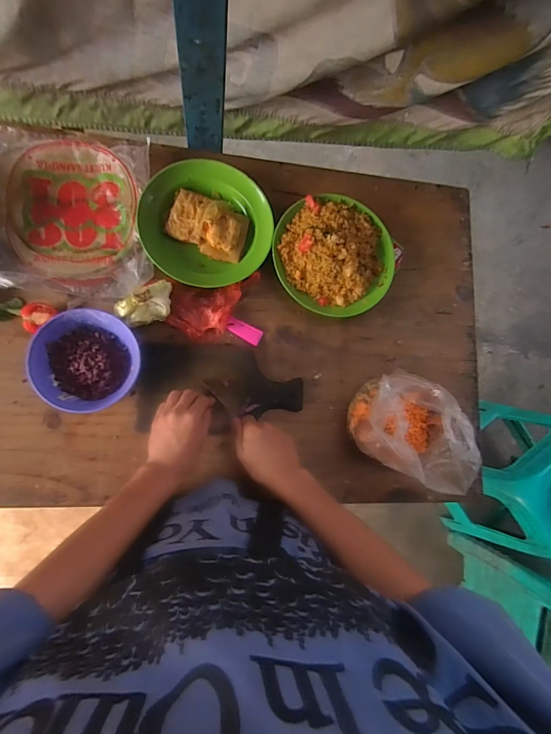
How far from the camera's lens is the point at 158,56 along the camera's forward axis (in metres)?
0.739

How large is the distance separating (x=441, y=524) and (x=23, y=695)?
1.731 metres

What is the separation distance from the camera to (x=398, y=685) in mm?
205

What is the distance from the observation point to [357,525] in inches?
18.04

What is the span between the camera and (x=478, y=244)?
222.0 centimetres

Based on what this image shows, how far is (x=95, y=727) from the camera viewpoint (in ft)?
0.596

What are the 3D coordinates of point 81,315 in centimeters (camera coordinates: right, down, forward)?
(-29.1, -7.7, 57.4)

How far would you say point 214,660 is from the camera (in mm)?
207

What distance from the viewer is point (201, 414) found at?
547 mm

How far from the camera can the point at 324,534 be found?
470 mm

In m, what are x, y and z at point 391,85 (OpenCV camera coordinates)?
(0.231, -0.564, 0.766)

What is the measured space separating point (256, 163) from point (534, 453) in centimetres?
112.7

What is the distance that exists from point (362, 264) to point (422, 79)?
0.412m

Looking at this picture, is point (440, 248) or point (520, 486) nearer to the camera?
point (440, 248)

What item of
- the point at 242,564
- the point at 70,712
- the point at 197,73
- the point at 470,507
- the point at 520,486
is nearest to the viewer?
the point at 70,712

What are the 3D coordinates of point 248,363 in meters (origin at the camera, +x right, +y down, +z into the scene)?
(-0.045, -0.005, 0.631)

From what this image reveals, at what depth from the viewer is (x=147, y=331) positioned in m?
0.613

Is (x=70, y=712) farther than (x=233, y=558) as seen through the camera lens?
No

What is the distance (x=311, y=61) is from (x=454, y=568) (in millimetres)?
1792

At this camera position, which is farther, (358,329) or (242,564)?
(358,329)

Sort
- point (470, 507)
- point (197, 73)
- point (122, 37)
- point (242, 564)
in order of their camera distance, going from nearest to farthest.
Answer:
point (242, 564) → point (197, 73) → point (122, 37) → point (470, 507)

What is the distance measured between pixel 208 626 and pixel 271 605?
45 mm

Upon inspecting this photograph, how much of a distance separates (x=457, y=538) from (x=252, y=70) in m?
1.731
